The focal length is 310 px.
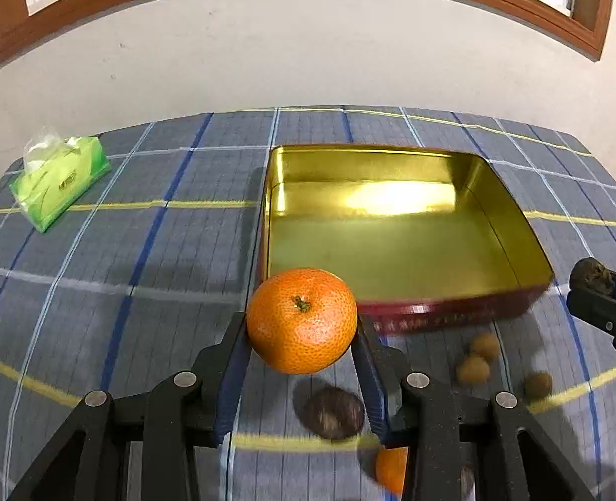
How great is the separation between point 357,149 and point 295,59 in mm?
345

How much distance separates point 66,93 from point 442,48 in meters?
0.825

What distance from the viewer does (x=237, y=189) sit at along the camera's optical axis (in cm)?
32.5

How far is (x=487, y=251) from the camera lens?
10.78 inches

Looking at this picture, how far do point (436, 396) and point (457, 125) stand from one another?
0.508 m

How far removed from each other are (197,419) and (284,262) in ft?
0.658

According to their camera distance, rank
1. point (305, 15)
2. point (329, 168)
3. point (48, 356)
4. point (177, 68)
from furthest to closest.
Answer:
point (177, 68)
point (305, 15)
point (329, 168)
point (48, 356)

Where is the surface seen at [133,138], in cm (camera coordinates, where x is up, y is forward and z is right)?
(17.5, 40.6, -27.6)

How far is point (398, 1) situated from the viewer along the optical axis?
415mm

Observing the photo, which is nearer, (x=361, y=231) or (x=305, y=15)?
(x=361, y=231)

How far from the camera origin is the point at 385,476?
0.137 meters

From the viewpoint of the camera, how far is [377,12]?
17.13 inches

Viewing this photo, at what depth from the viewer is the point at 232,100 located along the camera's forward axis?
555mm

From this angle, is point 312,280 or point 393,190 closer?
point 312,280

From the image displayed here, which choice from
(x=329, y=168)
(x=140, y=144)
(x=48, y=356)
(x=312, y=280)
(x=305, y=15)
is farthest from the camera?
(x=305, y=15)

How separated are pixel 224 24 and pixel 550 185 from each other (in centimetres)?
62.2

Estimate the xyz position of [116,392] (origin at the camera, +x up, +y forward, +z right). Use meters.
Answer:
(-0.109, 0.181, -0.144)

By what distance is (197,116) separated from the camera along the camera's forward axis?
0.438 metres

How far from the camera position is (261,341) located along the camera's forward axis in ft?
0.332

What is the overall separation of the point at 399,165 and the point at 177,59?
1.564 ft

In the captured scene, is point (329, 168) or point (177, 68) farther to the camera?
point (177, 68)

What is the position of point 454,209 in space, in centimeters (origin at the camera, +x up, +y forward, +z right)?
(4.4, 31.1, 16.3)

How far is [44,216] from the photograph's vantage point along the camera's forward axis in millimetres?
272
